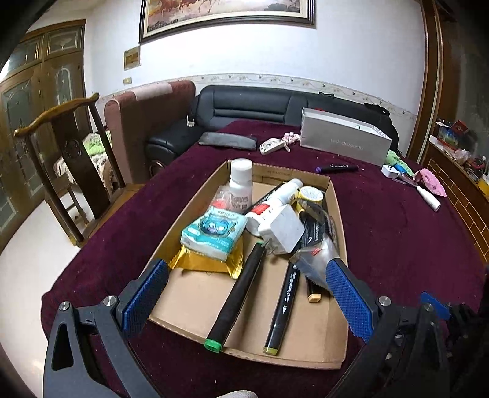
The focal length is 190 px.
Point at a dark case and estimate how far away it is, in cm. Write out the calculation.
Position in the image: (227, 141)
Edge pixels: (200, 137), (257, 144)
Size in the image = √((257 − 200)² + (144 − 137)²) = 57 px
True size ≈ 15.7 cm
Depth = focal length × true size / size in the image = 190 × 15.7 / 57 = 52.3 cm
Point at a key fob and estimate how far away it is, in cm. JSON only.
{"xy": [272, 145], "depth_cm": 46.9}
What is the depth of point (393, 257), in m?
0.220
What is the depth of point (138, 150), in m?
1.154
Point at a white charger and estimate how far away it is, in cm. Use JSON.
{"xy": [284, 229], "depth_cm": 21.2}
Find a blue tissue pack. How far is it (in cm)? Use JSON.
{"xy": [214, 235], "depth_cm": 18.6}
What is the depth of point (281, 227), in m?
0.211
